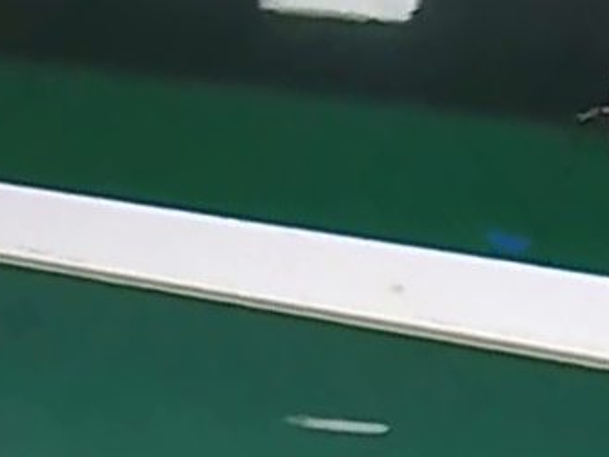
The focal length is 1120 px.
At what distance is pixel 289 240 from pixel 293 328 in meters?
0.043

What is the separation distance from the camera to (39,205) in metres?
0.455

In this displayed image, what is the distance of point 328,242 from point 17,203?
0.437 feet

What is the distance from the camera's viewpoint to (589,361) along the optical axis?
0.358m

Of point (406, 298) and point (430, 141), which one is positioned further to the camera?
point (430, 141)

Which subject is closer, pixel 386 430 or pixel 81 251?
pixel 386 430

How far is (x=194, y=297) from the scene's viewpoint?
0.401 metres

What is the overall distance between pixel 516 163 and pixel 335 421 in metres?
0.150

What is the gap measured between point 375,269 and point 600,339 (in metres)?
0.083

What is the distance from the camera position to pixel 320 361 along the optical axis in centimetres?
37.1

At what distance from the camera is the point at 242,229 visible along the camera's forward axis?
0.429 metres

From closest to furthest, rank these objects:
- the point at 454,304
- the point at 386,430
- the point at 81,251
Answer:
the point at 386,430, the point at 454,304, the point at 81,251

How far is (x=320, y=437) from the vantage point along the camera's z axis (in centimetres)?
35.0

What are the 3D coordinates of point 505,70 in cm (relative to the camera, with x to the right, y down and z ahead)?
(15.1, -11.8, 83.1)

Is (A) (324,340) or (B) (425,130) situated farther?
(B) (425,130)

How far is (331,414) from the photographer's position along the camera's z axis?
1.162 ft

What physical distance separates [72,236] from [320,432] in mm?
151

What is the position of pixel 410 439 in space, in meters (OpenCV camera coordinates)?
(0.033, 0.065, 0.346)

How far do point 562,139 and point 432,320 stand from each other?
0.118m

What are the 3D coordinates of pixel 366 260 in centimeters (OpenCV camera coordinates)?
(2.2, 1.2, 40.3)

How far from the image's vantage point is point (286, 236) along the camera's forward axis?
0.419 metres

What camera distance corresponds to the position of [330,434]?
35.0 cm

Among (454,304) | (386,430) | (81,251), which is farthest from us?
(81,251)
